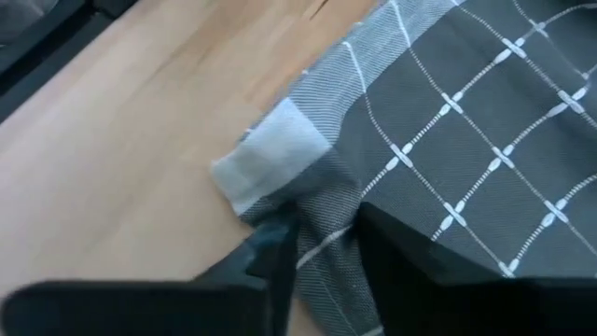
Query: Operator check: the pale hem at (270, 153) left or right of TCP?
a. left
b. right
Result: a.
